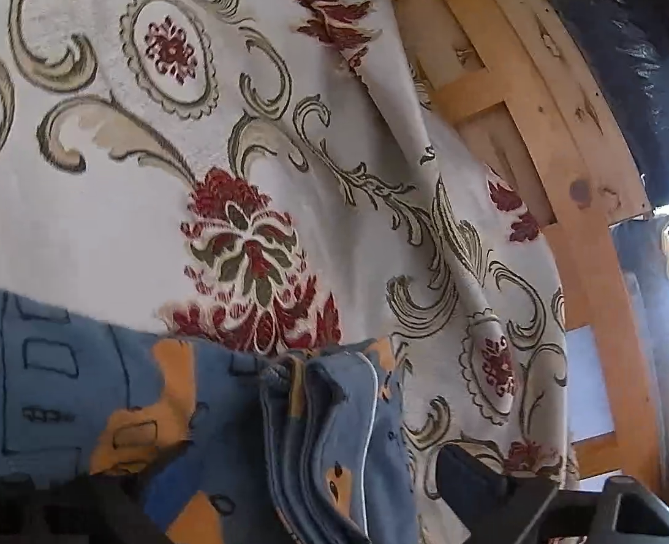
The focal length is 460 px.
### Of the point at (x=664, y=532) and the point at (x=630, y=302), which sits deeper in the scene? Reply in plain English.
The point at (x=630, y=302) sits farther back.

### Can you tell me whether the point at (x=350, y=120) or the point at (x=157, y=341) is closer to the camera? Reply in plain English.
The point at (x=157, y=341) sits closer.

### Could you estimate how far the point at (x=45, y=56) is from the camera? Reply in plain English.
Maybe 14.1 cm.

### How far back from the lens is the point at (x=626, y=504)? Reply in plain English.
About 7.4 cm.

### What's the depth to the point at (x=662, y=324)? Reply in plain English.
That's 41.7 cm.

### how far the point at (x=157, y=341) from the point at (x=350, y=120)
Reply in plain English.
Just about 21.6 cm.

